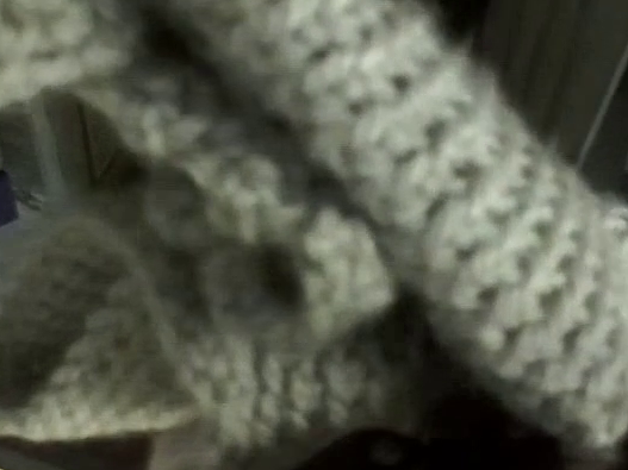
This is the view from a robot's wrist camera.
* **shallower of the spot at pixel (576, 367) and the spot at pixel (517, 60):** spot at pixel (576, 367)
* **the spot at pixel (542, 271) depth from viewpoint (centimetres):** 11.5
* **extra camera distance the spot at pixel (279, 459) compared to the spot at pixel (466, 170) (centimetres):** 2.5
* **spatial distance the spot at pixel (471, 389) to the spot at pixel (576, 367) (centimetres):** 1.6
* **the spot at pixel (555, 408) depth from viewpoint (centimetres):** 12.1
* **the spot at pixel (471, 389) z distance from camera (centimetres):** 12.6
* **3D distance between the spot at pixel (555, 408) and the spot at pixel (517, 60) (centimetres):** 6.5
